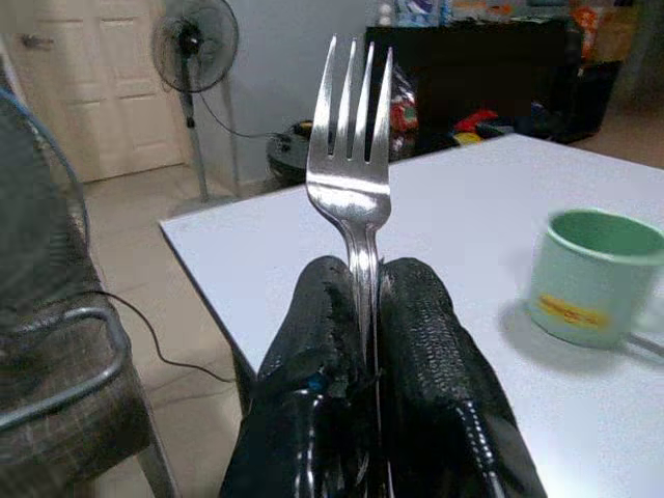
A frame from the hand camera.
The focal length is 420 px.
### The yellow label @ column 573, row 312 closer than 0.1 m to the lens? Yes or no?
no

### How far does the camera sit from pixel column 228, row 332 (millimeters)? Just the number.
342

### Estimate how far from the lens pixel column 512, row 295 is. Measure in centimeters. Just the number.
37.6

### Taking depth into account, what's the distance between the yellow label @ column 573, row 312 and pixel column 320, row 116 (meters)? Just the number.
0.267

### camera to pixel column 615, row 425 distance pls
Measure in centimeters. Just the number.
26.6

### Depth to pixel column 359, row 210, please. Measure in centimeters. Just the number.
11.7

